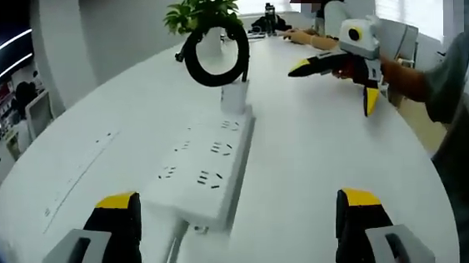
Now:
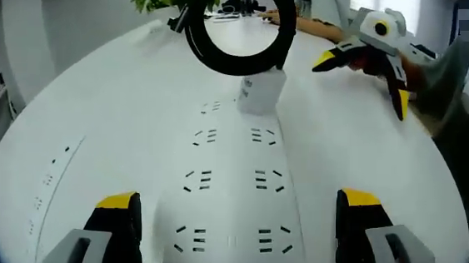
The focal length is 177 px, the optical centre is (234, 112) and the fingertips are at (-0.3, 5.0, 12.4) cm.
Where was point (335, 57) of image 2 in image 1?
[310, 64]
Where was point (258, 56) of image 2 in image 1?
[230, 72]
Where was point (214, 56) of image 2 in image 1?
[201, 74]
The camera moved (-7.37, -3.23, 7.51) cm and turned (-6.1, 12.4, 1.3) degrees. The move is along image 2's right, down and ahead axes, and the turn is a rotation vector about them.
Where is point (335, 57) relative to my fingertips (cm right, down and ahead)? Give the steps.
Match in image 1: (310, 64)
Lens distortion: too large to triangulate
Depth: about 25.0 cm
Right of the camera: about 16.7 cm
Down from the camera: about -9.1 cm
Offset = (right, down, depth) - fingertips = (16.7, -9.1, 25.0) - (-0.3, 5.0, 12.4) = (17.0, -14.1, 12.6) cm
Would closing now pinch that exact spot? no
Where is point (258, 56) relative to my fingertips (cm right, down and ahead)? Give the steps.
Match in image 1: (230, 72)
Lens distortion: small
With the camera's turn undone = (230, 72) rotated by (6.1, -12.4, -1.3) degrees = (189, 51)
Parallax in x = 189 - 258 = -69 px
Pixels from centre = 189 - 234 = -45 px
Depth = (focal length * move right - pixels from centre * move ahead) / parallax = (177 * (-7.37) - (-45) * 7.51) / (-69) = (-1304.49 - (-337.95)) / (-69) = -966.54 / (-69) = 14.0 cm
Right of the camera: about 2.0 cm
Down from the camera: about -4.6 cm
Offset = (right, down, depth) - fingertips = (2.0, -4.6, 14.0) - (-0.3, 5.0, 12.4) = (2.3, -9.6, 1.6) cm
Would closing now pinch that exact spot? no
